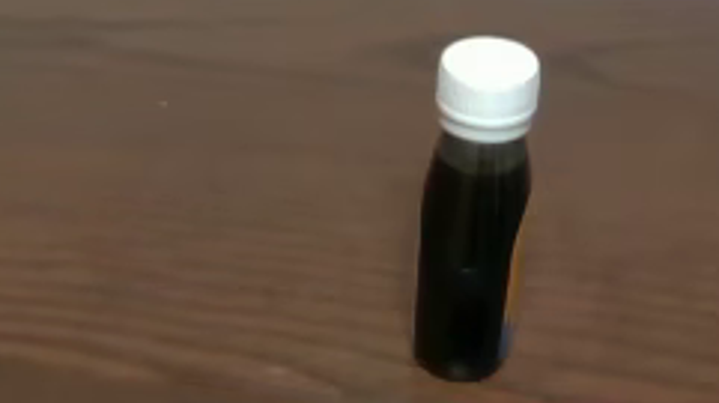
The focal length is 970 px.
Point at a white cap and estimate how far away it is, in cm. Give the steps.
Location: (490, 67)
Edges: (487, 37), (487, 141)
Apparent size = 141 - 37 = 104 px
True size ~ 3.2 cm
Depth = focal length * true size / apparent size = 970 * 3.2 / 104 = 29.8 cm
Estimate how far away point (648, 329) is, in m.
0.352
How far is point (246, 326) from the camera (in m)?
0.356
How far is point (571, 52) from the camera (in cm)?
53.1
